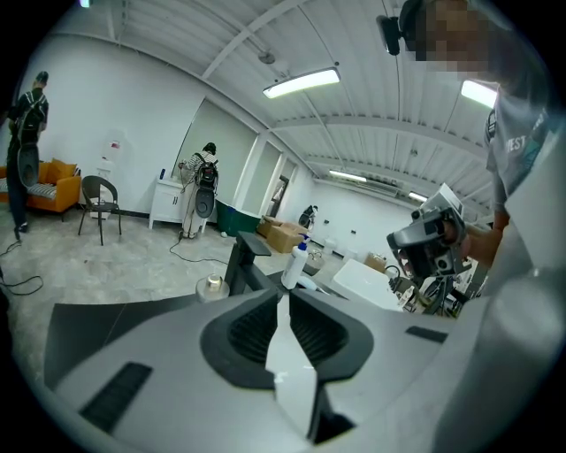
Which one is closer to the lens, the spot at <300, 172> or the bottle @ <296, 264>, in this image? The bottle @ <296, 264>
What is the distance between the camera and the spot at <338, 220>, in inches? ~185.7 inches
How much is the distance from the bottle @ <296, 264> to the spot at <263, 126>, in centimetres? ~349.7 centimetres
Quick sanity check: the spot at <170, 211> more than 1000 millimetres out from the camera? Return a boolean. True
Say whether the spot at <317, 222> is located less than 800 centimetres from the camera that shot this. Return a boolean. True
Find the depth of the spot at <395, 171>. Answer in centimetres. ~252.8 centimetres
